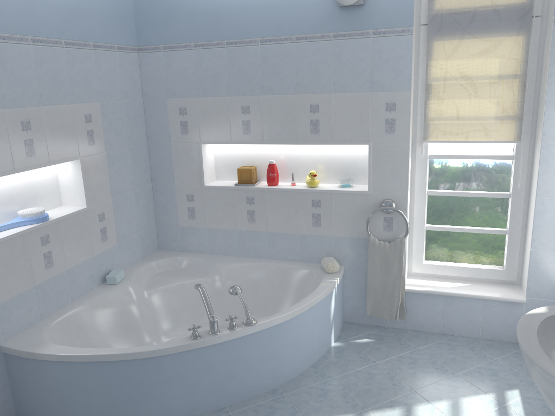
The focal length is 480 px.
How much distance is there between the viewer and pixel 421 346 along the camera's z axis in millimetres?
3217

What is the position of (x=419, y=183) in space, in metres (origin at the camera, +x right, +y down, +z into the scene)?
(0.99, -0.17, 3.35)

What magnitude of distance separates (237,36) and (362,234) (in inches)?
64.0

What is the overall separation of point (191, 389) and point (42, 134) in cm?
167

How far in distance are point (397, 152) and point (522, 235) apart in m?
1.03

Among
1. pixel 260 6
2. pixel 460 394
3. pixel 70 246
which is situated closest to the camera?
pixel 460 394

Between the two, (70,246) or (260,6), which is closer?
(70,246)

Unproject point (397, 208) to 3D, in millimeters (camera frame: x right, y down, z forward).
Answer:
(799, 5, 3214)

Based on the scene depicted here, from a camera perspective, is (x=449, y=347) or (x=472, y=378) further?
(x=449, y=347)

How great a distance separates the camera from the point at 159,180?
150 inches

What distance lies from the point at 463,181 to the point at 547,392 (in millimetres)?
1921

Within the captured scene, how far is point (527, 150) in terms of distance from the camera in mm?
3078

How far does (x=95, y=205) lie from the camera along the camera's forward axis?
3.22m

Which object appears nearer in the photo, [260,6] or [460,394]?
[460,394]

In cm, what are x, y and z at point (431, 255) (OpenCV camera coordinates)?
(111, 35, 346)

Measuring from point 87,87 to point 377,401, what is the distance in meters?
2.61

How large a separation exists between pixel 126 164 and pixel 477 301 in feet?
8.67

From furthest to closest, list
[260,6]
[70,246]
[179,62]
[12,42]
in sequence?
[179,62], [260,6], [70,246], [12,42]

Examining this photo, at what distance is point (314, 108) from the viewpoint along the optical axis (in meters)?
3.26

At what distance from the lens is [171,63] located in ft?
11.5

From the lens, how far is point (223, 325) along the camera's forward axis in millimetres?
2679

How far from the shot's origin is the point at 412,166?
3355mm

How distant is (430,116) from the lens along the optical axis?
126 inches
